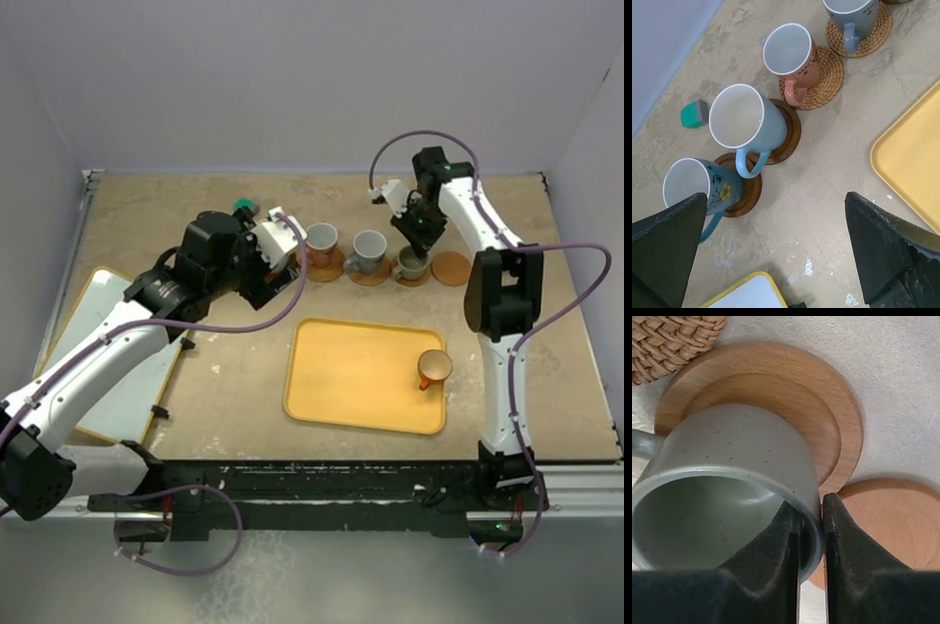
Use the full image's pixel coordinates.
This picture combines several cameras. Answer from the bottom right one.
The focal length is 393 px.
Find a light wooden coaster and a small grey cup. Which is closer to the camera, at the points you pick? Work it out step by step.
Light wooden coaster: at (795, 398), depth ~ 15.8 cm
Small grey cup: at (730, 456), depth ~ 11.6 cm
Comparison: 11.6 < 15.8
Closer: small grey cup
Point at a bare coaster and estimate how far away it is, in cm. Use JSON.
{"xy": [904, 522], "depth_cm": 20.6}
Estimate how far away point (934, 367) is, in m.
0.161
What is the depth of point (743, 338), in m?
0.149
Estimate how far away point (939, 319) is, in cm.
15.0
